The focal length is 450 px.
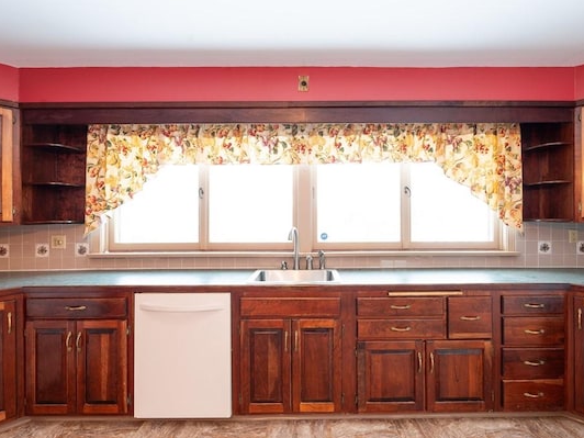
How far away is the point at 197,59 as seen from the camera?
9.87ft

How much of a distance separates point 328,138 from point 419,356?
1616 millimetres

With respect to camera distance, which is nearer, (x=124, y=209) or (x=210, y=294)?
(x=210, y=294)

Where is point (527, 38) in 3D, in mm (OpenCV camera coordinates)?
(1398, -1069, 2634)

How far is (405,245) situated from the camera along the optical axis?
11.5 feet

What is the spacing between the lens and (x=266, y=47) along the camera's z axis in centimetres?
281

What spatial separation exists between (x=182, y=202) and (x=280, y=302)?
1252 millimetres

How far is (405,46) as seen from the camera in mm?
2765

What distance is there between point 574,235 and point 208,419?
2960 millimetres

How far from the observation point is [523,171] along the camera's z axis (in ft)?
10.8

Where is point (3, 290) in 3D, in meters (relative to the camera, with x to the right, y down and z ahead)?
(-1.72, 0.43, 2.79)

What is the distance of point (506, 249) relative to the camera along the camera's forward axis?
3460 millimetres

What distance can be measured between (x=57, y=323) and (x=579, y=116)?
11.9 ft

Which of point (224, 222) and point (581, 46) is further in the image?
point (224, 222)

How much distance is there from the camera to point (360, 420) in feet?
9.25

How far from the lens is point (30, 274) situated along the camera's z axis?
10.9 feet

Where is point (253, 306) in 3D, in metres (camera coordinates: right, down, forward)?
(-0.24, 0.54, 2.82)

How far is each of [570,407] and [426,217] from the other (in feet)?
5.08

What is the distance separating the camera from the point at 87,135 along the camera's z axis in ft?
11.2

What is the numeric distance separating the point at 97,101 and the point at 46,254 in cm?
124

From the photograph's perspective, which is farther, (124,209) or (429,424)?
(124,209)
